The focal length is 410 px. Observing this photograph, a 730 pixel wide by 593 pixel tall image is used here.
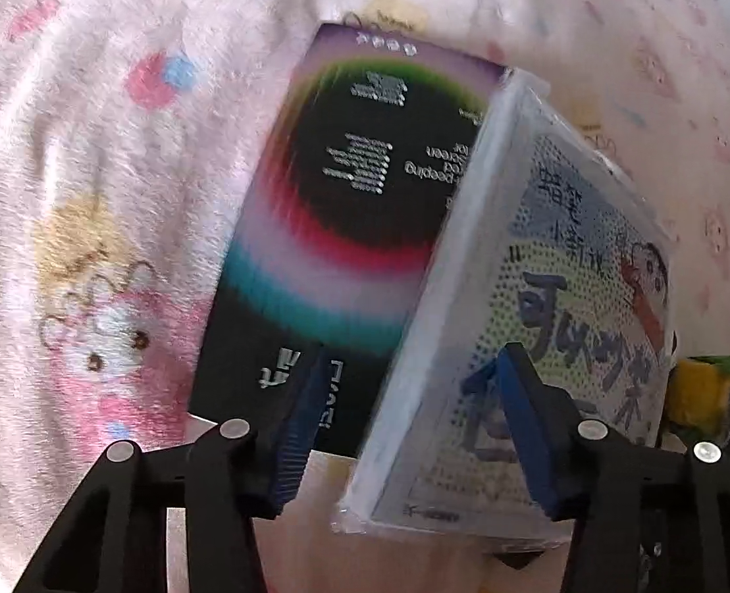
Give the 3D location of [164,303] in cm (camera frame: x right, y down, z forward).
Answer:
(-7.2, 0.4, 13.3)

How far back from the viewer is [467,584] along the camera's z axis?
0.533 ft

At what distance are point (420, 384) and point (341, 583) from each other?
10.4 centimetres

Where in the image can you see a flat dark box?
(335, 215)

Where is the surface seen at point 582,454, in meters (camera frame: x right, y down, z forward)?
(0.040, 0.032, 0.066)

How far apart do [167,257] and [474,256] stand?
107 mm

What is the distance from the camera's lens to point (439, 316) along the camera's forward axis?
11.6cm

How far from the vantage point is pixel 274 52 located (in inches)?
6.16

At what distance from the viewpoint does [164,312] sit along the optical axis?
0.133 m

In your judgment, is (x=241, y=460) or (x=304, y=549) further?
(x=304, y=549)

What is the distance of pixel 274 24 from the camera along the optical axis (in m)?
0.156

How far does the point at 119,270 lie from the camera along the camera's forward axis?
0.417ft

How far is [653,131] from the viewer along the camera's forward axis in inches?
10.93

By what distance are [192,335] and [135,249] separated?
0.123 ft

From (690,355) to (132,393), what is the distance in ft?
1.222

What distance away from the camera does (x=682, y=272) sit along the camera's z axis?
263 millimetres

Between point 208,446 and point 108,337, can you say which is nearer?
point 208,446

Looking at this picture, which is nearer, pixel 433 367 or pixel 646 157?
pixel 433 367
